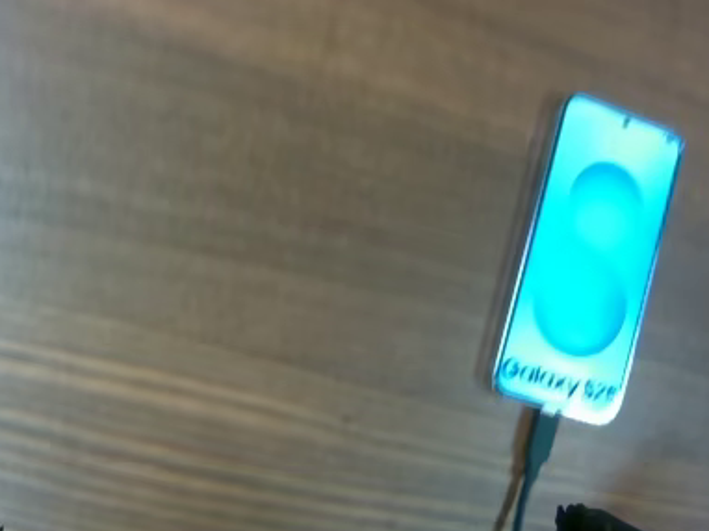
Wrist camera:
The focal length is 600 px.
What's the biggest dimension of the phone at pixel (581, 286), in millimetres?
About 150 millimetres, I think.
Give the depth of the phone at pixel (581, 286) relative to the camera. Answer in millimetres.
Around 285 millimetres.
